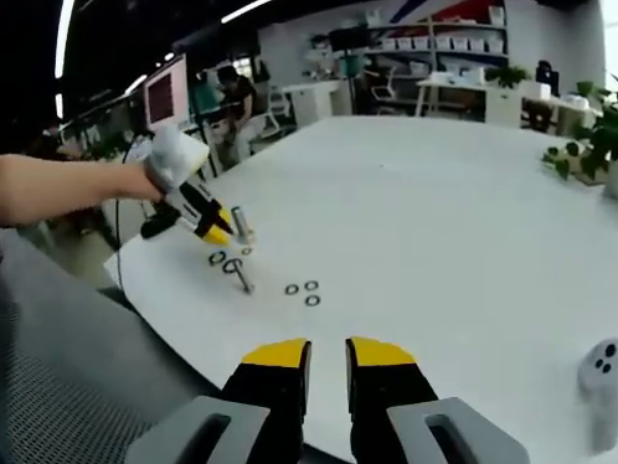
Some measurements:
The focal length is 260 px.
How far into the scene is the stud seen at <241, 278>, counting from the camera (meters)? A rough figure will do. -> It's roughly 0.37 m from the lens.
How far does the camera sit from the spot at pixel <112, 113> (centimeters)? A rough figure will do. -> The camera is 379 cm from the spot at pixel <112, 113>.
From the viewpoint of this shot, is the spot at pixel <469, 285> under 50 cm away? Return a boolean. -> true
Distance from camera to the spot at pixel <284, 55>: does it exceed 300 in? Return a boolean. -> false
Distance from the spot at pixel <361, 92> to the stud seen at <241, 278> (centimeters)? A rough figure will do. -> approx 425 cm
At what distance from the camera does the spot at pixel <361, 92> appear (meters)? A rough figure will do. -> 3.78 m or so.
